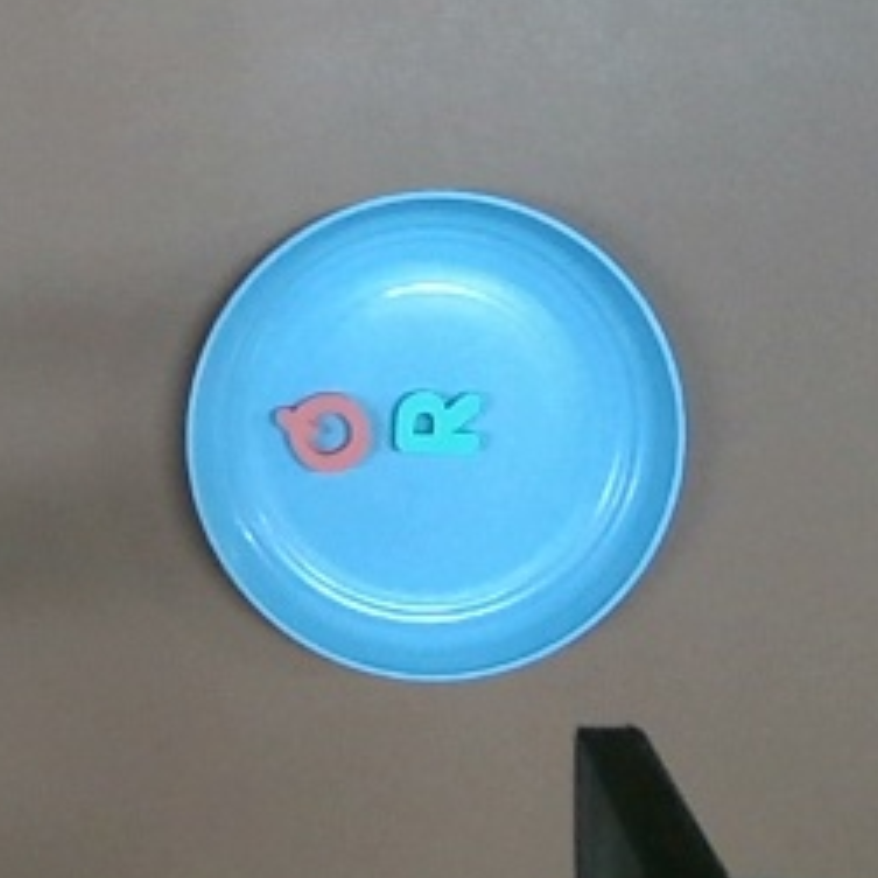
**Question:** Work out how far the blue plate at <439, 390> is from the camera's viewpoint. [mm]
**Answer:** 551 millimetres

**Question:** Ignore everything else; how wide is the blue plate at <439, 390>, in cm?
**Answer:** 20 centimetres

